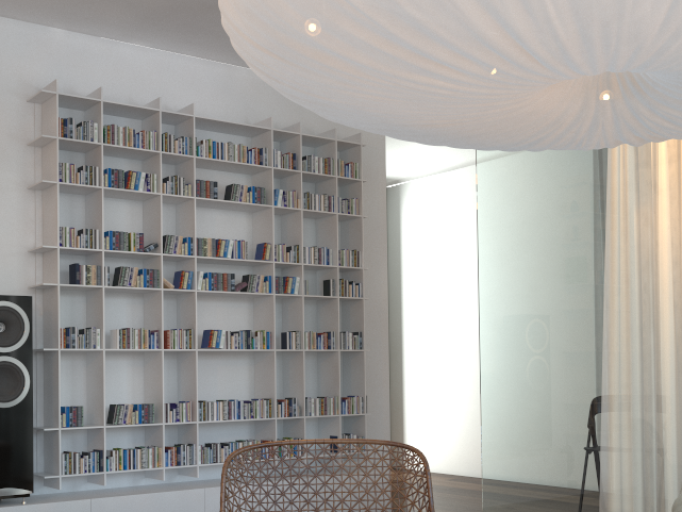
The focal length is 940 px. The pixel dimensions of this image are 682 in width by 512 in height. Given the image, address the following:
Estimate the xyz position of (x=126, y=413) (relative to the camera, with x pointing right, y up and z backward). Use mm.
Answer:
(-1129, -826, -4869)

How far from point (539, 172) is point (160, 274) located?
93.1 inches

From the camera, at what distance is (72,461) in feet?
15.3

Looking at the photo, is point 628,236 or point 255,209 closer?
point 628,236

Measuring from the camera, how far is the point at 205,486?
197 inches

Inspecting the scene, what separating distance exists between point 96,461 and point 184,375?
28.8 inches

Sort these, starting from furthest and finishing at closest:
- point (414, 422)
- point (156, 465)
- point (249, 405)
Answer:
1. point (414, 422)
2. point (249, 405)
3. point (156, 465)

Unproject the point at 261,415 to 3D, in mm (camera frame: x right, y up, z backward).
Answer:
(-461, -921, -5367)

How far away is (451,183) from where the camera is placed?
28.4ft

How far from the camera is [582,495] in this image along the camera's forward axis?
3228 mm

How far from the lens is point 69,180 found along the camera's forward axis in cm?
485

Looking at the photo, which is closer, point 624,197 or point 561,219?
point 624,197

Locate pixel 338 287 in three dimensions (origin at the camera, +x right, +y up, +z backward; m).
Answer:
(-0.01, -0.20, -5.79)

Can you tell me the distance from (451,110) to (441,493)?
5646 mm

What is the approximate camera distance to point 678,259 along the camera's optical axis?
3.01m

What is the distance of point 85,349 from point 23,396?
43 centimetres

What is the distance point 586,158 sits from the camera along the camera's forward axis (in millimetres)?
3333

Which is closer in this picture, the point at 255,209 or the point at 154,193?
the point at 154,193

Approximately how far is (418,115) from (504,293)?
5.83ft

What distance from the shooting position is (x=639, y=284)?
10.2 ft

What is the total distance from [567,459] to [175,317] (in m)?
2.72

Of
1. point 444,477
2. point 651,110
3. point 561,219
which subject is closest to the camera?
point 651,110

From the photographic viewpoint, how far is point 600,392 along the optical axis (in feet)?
10.5
